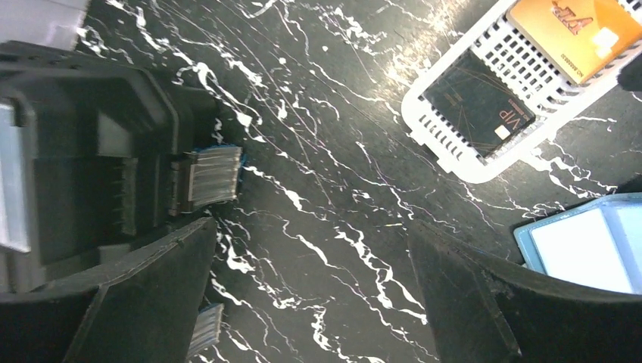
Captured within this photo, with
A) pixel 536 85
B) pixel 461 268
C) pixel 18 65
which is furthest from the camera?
pixel 536 85

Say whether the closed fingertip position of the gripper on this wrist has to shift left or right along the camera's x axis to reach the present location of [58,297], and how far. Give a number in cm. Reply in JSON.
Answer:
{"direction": "left", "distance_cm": 4.5}

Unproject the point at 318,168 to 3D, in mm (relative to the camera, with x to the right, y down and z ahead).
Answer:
(4, -19, 373)

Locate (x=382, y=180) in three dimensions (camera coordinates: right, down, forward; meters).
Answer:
(0.073, -0.005, 0.356)

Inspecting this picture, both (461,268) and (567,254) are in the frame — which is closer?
(461,268)

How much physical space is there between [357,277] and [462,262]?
0.310 metres

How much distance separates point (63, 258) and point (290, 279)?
24.5 centimetres

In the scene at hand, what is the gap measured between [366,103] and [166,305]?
0.943ft

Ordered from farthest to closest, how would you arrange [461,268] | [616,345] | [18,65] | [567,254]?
[567,254] > [18,65] > [461,268] > [616,345]

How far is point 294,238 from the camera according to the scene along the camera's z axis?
0.402 meters

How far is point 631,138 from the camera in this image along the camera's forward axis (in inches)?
11.25

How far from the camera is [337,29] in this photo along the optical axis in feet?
1.092

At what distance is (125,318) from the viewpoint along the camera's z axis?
0.261 feet

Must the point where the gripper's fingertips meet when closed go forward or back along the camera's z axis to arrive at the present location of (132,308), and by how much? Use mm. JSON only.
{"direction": "back", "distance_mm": 67}

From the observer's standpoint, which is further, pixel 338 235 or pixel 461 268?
pixel 338 235

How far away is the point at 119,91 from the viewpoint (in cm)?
25.4

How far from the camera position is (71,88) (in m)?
0.220

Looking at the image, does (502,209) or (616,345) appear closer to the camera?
(616,345)

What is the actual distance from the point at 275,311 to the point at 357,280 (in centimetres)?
12.6

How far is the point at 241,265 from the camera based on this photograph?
43.4cm

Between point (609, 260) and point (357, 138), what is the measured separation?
0.267 meters

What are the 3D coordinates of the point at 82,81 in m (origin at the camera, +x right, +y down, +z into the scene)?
(-0.166, -0.074, 0.231)

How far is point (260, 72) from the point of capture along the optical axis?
36.5cm

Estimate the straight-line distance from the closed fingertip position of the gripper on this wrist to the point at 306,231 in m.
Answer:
0.249

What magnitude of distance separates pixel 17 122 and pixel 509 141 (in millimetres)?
375

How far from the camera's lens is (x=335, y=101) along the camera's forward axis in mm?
350

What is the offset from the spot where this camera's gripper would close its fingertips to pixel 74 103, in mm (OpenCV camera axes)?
(-160, -73, 68)
